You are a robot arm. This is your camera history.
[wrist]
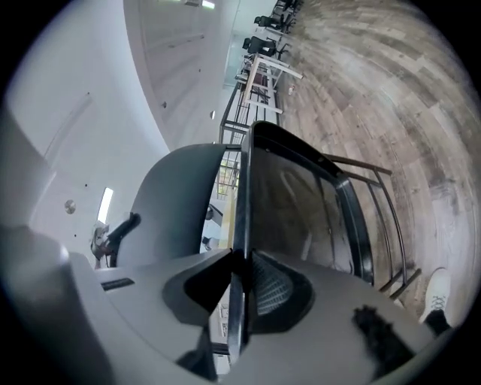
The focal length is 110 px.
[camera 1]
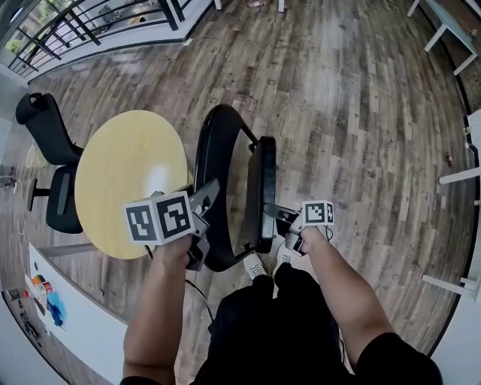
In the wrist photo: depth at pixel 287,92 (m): 1.61
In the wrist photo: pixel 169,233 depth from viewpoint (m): 0.19
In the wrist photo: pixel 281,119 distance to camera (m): 1.77
